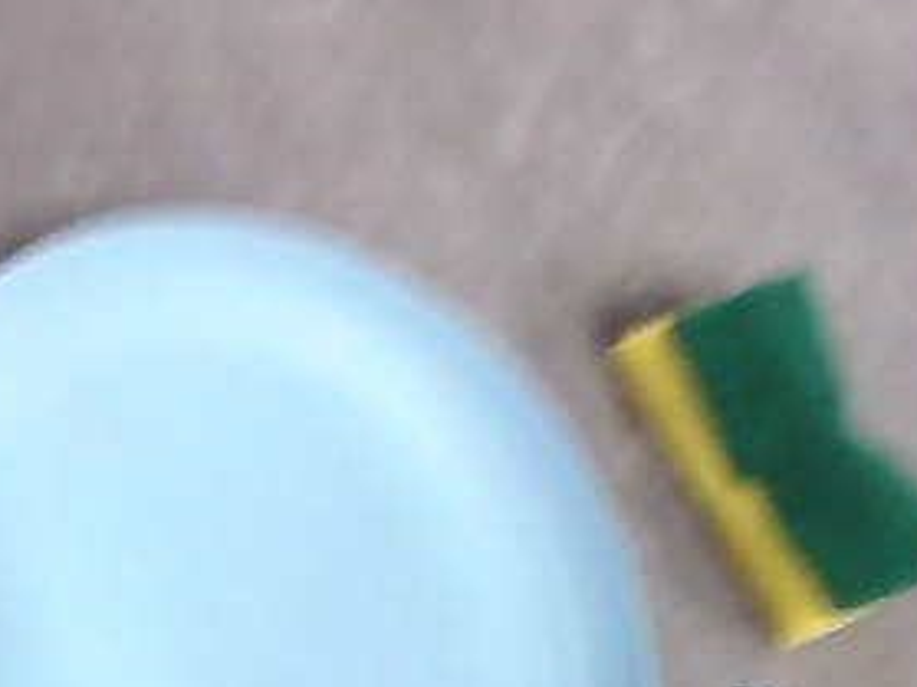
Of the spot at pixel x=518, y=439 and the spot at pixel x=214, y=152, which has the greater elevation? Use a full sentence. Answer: The one that's higher is the spot at pixel x=518, y=439.
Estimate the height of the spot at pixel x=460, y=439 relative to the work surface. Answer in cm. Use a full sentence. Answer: Relative to the work surface, the height of the spot at pixel x=460, y=439 is 1.6 centimeters.
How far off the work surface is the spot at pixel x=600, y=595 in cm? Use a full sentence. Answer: Measured up from the work surface, the spot at pixel x=600, y=595 is at 2.2 centimeters.
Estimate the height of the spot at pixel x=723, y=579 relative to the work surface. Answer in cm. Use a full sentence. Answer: Relative to the work surface, the height of the spot at pixel x=723, y=579 is 0.0 centimeters.
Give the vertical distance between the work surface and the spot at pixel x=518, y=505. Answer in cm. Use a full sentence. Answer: Relative to the work surface, the height of the spot at pixel x=518, y=505 is 1.6 centimeters.
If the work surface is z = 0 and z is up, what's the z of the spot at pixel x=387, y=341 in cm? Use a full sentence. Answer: Measured up from the work surface, the spot at pixel x=387, y=341 is at 2.0 centimeters.
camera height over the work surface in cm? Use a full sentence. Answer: The camera is 30.7 centimeters above the work surface.
